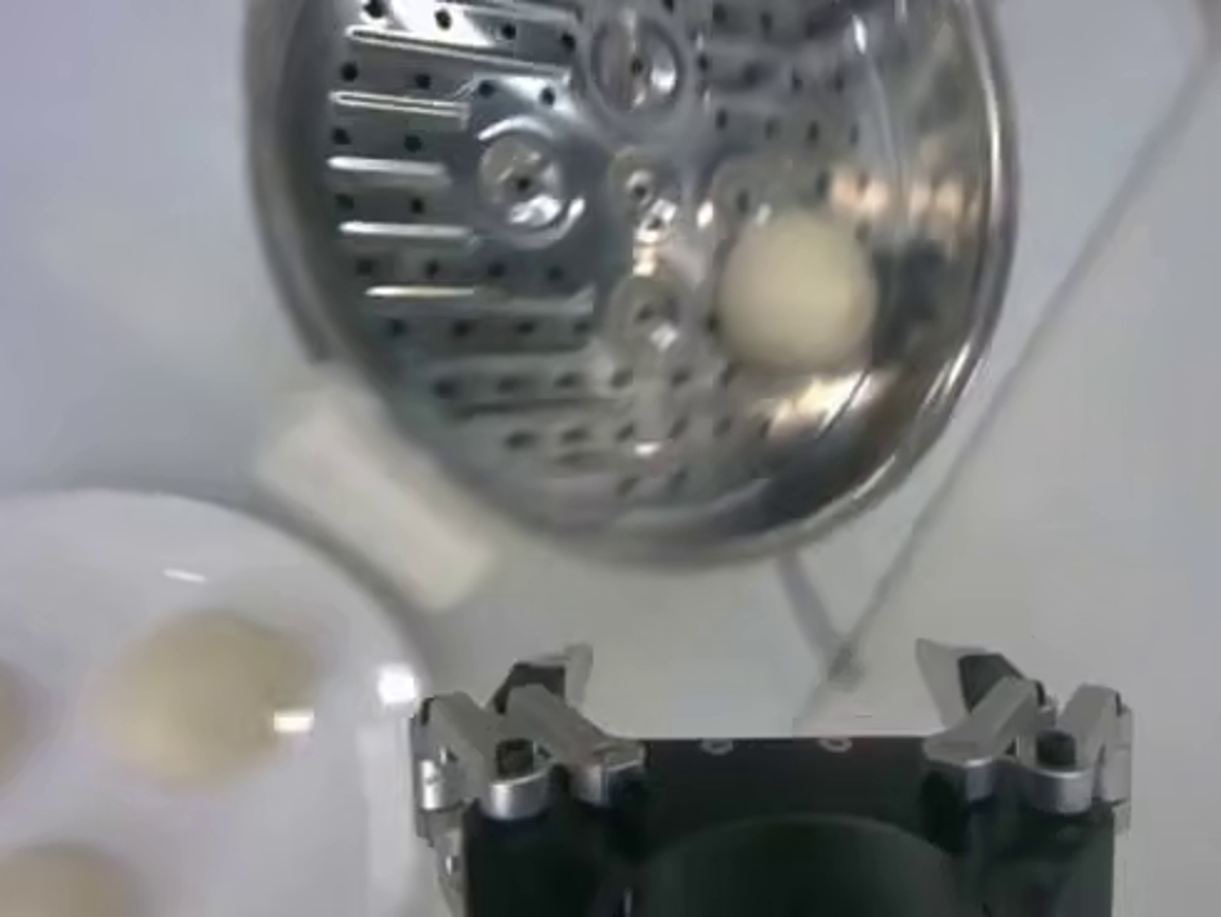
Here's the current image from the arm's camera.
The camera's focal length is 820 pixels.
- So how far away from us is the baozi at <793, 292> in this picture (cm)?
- 35.6 centimetres
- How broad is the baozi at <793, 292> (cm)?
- 7.0 centimetres
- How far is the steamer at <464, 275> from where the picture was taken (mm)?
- 322 millimetres
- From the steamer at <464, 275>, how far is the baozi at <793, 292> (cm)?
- 13.6 centimetres
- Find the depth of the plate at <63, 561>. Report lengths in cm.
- 37.9 centimetres
